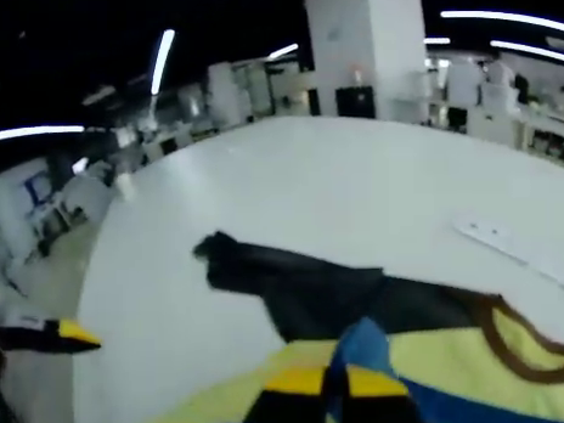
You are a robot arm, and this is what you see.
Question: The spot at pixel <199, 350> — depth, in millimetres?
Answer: About 216 millimetres.

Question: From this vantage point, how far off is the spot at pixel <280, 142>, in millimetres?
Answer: 916 millimetres.

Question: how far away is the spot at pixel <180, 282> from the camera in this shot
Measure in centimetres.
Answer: About 32.4 centimetres.

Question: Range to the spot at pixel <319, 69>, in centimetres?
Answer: Roughly 290.2 centimetres from the viewpoint.

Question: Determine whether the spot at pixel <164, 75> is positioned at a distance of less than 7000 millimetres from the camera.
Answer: yes

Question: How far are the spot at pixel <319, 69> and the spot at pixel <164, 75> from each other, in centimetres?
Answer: I'd say 351.4 centimetres.

